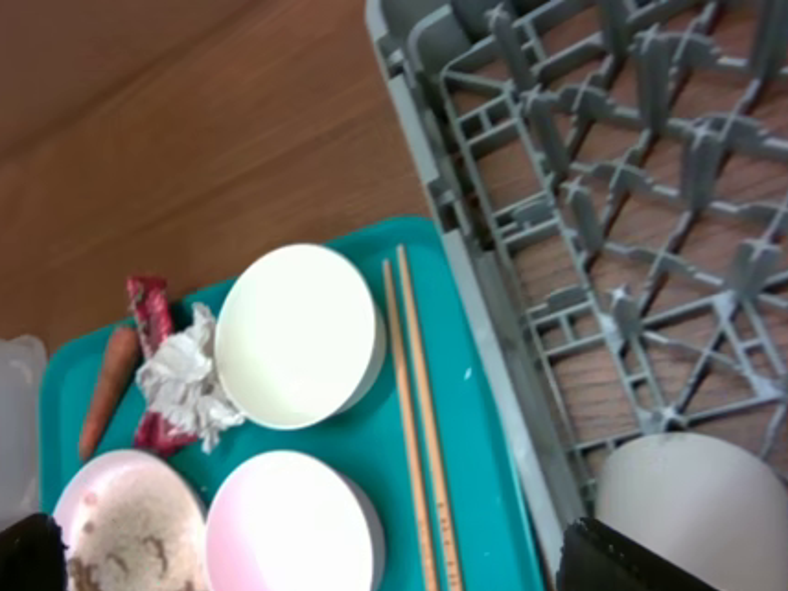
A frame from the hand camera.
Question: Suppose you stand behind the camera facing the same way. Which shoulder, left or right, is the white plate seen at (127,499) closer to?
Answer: left

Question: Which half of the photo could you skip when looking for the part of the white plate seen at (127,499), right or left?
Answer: right

